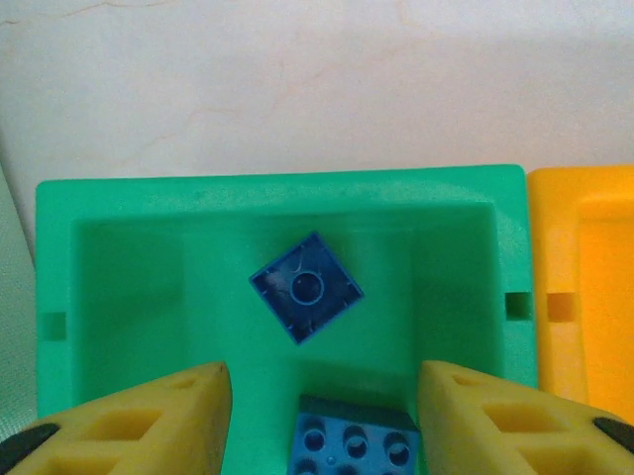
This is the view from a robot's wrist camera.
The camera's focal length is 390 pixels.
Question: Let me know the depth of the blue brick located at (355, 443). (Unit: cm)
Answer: About 14.7 cm from the camera.

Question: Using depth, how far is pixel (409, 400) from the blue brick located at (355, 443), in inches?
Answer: Around 1.3 in, point to point.

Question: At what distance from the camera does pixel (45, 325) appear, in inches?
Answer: I'd estimate 3.6 in.

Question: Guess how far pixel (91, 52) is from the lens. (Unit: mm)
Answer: It's 172 mm away.

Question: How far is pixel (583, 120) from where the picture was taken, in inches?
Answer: Estimated at 6.9 in.

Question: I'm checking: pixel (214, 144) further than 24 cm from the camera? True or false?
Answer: False

